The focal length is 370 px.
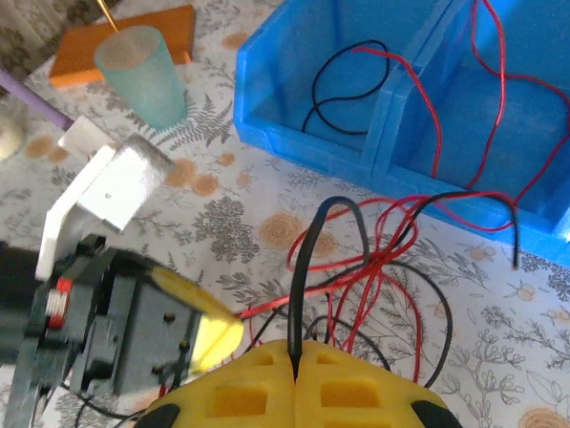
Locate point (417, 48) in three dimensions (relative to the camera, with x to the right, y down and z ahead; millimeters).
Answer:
(109, -136, 304)

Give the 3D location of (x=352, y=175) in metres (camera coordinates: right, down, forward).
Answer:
(0.062, -0.035, 0.339)

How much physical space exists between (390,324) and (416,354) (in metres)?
0.030

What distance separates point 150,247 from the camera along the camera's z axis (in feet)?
1.252

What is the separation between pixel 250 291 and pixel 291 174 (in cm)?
13.4

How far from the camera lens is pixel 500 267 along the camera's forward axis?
313 mm

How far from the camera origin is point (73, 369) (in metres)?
0.176

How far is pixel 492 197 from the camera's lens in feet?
0.964

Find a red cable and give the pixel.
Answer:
(268, 307)

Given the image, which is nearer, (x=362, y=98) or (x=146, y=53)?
(x=146, y=53)

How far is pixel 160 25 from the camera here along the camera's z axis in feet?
1.857

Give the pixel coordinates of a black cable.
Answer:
[300, 276]

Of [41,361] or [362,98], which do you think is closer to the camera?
[41,361]

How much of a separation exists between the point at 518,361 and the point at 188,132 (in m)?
0.407

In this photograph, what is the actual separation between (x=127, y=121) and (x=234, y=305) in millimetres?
300

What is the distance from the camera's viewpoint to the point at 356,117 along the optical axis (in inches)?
16.67

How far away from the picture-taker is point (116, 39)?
0.410 m

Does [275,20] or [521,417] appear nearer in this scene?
[521,417]

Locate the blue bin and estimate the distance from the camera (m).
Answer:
(297, 133), 0.354 m

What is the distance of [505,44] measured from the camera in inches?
15.50

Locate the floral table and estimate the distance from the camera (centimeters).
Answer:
[545, 333], 28.2 centimeters
